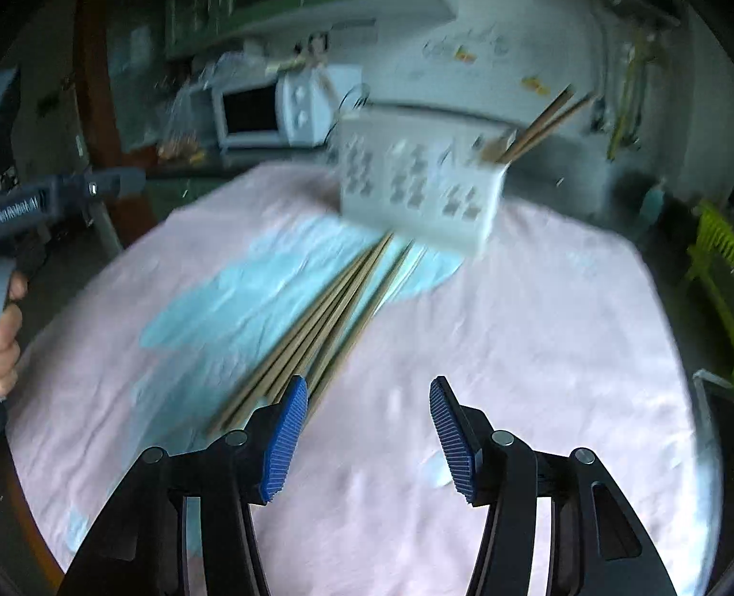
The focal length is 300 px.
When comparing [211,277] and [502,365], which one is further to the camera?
[211,277]

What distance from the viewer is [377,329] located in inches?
9.58

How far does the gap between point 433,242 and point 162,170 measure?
3.538ft

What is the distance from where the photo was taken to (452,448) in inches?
3.26

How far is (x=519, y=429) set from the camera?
171mm

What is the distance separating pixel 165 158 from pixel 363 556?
1.33m

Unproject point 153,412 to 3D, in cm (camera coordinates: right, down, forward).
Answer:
(-17.1, 9.0, 17.7)

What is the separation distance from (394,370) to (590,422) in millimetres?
167

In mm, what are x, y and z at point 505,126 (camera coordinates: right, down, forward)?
(466, -585, 795)

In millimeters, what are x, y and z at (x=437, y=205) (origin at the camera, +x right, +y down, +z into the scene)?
(76, -100, 301)

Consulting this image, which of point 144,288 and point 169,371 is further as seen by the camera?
point 144,288

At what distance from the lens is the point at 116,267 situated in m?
0.33

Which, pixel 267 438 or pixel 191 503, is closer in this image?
pixel 267 438

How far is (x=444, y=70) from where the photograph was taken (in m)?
0.75

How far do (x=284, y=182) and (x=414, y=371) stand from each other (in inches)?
17.44

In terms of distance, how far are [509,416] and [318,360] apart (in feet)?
0.48

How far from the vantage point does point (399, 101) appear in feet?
2.91

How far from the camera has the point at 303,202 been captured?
431 millimetres

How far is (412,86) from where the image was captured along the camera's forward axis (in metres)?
0.83

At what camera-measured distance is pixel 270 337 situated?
0.778ft

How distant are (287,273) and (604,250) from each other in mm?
470

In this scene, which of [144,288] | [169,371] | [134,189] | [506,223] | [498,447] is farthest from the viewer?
[506,223]

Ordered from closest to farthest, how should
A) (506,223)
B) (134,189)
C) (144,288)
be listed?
(134,189) < (144,288) < (506,223)
